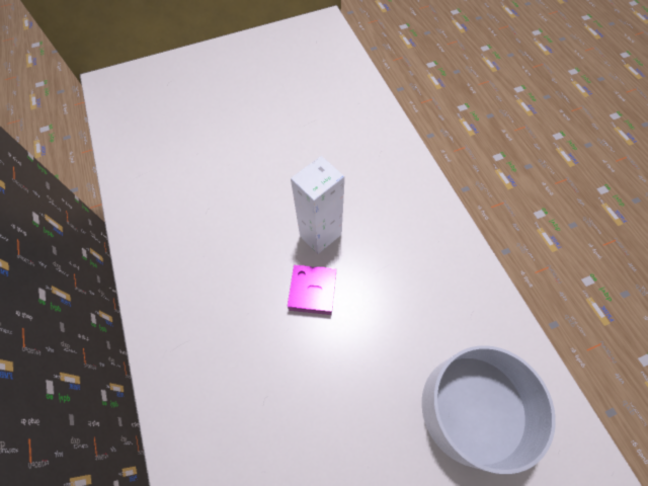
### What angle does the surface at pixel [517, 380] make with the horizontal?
approx. 89°

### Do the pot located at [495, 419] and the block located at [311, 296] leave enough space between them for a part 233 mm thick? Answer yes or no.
no

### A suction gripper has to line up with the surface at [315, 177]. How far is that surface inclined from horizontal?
approx. 0°

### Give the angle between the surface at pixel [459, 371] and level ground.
approx. 0°

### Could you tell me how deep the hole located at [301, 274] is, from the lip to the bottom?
approx. 8 mm

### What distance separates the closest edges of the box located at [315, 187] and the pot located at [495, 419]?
approx. 247 mm

